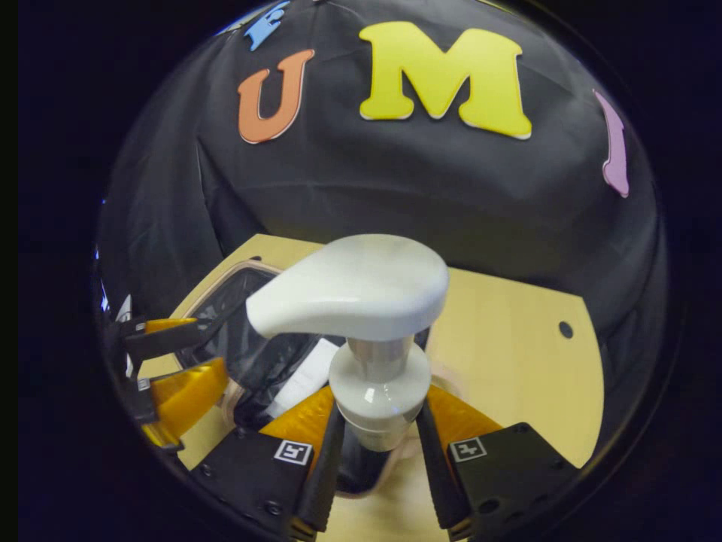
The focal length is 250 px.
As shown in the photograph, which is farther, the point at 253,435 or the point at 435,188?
the point at 435,188

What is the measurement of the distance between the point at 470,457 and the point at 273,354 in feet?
1.10

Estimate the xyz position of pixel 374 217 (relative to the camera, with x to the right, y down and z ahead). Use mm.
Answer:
(33, -149, 596)

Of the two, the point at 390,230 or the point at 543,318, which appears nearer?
the point at 543,318

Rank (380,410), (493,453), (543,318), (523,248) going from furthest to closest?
(523,248), (543,318), (380,410), (493,453)

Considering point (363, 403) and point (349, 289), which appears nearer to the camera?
point (349, 289)

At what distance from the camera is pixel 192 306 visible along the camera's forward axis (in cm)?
44.9

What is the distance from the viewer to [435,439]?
73 mm

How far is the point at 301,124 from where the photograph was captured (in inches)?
18.29

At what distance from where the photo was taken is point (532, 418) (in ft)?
0.78

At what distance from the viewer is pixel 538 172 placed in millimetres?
387

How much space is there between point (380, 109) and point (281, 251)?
47.2 centimetres

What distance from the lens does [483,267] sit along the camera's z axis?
594mm

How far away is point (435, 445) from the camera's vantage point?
2.75 inches

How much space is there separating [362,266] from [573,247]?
2.161 ft

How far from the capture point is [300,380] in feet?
0.95

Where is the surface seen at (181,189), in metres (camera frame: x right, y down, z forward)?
(-0.528, -0.287, 0.543)

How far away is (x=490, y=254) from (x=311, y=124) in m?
0.56

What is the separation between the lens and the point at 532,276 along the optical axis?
1.800 ft

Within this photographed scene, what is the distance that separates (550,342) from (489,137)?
484 mm

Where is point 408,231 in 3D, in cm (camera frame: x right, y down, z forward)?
(11.7, -11.3, 59.9)

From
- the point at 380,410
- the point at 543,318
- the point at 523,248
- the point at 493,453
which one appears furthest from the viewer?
the point at 523,248

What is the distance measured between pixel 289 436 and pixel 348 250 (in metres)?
0.09
